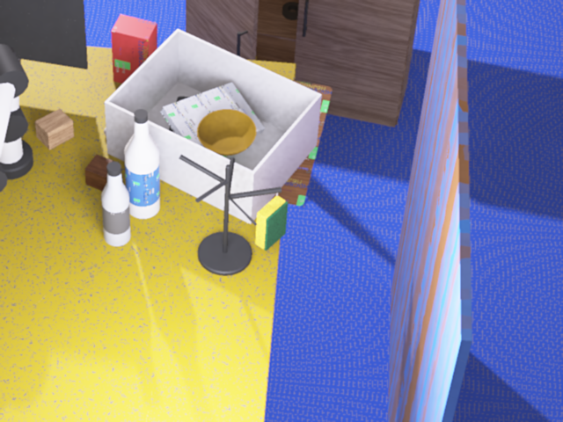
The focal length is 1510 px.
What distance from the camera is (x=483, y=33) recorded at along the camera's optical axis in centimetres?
525.8

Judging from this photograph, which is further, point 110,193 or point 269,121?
point 269,121

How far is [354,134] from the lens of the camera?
4907 millimetres

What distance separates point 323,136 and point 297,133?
4.654 feet

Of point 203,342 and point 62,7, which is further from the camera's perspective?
point 62,7

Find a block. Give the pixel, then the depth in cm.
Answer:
[54,128], 355.0 cm

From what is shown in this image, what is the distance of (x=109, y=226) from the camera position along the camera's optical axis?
131.98 inches

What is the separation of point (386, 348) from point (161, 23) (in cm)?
152.8

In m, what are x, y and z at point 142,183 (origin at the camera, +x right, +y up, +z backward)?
(-0.308, 0.062, -3.366)

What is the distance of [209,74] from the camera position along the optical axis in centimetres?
366.8

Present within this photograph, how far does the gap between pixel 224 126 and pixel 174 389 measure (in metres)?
0.68

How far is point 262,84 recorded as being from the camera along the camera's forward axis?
358.9cm

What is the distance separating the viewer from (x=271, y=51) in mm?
5086

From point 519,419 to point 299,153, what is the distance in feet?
3.79

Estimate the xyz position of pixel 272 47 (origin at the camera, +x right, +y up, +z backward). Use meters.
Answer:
(-0.031, 0.547, -5.074)

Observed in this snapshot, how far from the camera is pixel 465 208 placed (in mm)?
2860

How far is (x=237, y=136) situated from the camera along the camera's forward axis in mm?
3500

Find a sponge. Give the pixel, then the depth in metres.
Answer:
[271, 222], 3.261 metres

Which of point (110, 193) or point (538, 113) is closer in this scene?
point (110, 193)
